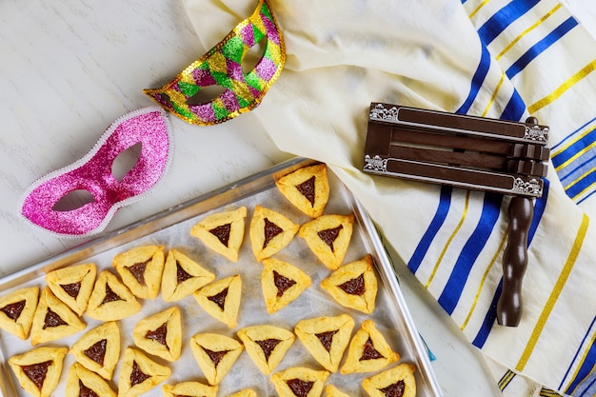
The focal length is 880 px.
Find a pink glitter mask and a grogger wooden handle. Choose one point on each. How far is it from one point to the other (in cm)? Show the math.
Pink glitter mask: at (103, 177), depth ≈ 85.7 cm
Grogger wooden handle: at (514, 261), depth ≈ 84.9 cm
Difference across the image ≈ 40.7 cm
Depth difference = 85.7 − 84.9 = 0.8 cm
Total distance = √(difference across the image² + depth difference²) = √(40.7² + 0.8²) = 40.7 cm
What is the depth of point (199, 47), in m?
0.883
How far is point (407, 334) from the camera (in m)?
0.880
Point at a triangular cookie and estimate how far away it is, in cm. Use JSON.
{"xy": [267, 345], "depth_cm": 88.1}
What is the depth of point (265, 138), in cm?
89.5
